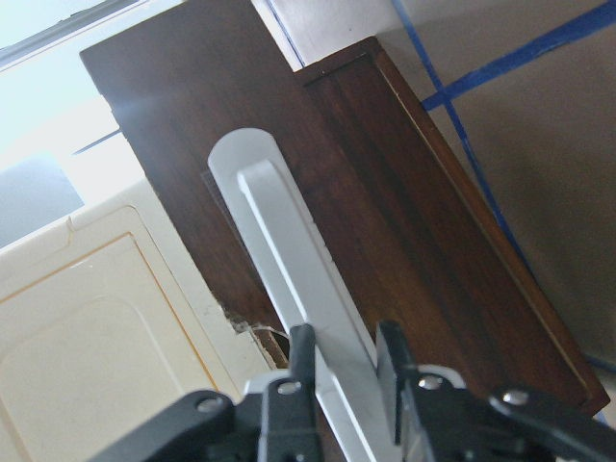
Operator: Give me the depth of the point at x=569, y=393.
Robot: about 11.2 inches
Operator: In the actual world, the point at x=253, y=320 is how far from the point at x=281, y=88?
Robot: about 4.5 inches
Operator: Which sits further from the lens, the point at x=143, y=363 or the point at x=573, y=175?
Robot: the point at x=143, y=363
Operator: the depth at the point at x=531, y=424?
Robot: about 3.7 inches
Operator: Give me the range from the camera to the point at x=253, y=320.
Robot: about 8.2 inches
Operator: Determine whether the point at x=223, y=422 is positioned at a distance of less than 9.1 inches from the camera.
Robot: yep
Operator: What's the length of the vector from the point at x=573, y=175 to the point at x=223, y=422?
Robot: about 9.4 inches
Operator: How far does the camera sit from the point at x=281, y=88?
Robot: about 8.8 inches
